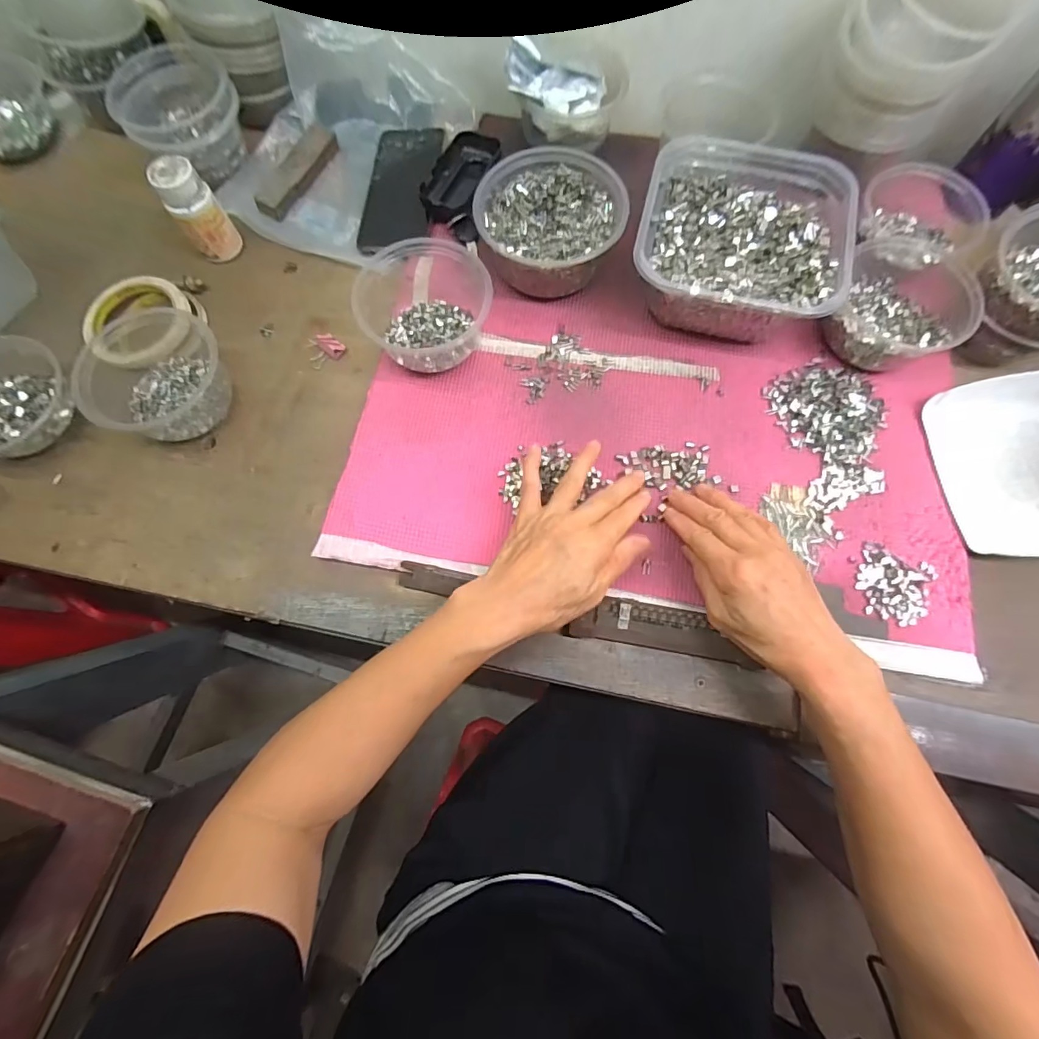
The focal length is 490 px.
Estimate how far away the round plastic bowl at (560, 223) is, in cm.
46.5
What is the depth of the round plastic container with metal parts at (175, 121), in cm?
50.9
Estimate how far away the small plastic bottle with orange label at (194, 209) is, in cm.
47.1
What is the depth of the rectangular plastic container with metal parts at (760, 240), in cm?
45.0
